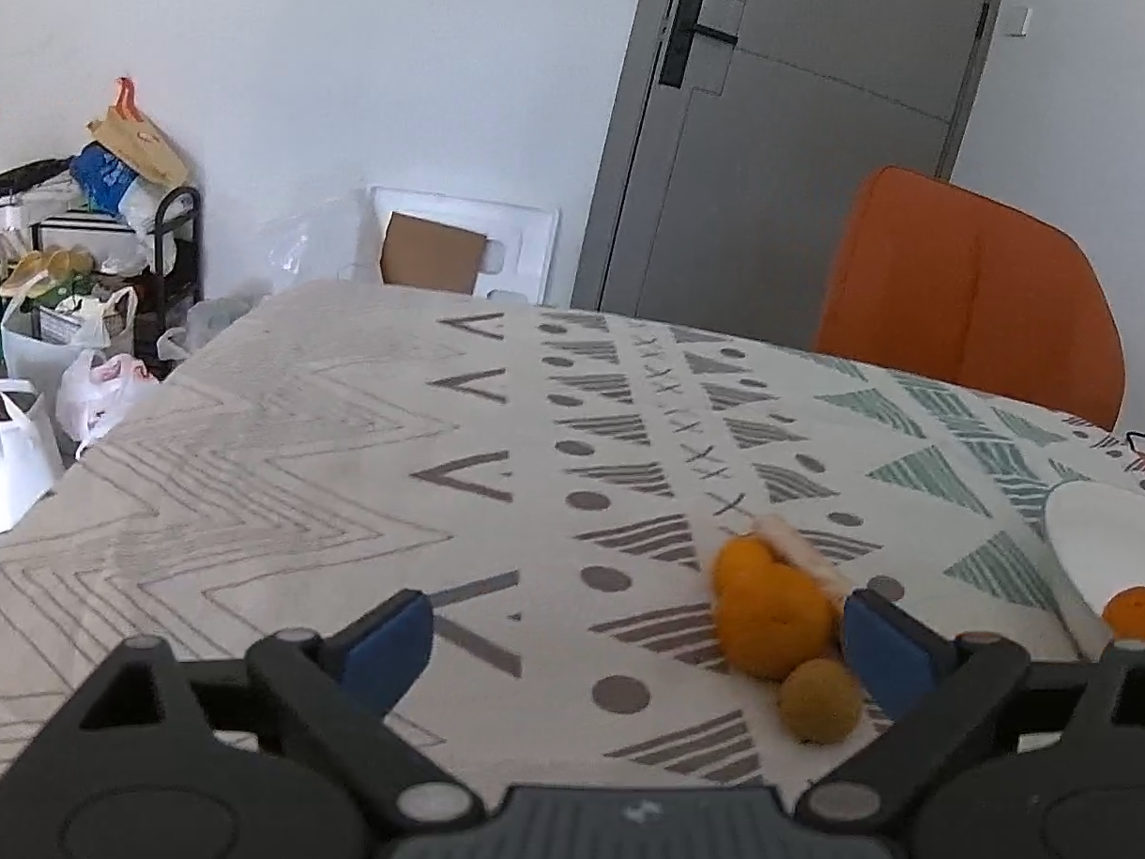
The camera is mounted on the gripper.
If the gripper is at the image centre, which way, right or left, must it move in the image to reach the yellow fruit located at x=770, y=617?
Right.
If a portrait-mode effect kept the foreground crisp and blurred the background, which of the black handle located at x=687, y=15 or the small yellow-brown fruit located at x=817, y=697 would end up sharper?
The small yellow-brown fruit.
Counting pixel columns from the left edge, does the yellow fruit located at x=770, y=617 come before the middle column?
No.
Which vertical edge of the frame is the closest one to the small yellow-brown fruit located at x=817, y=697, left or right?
Right.
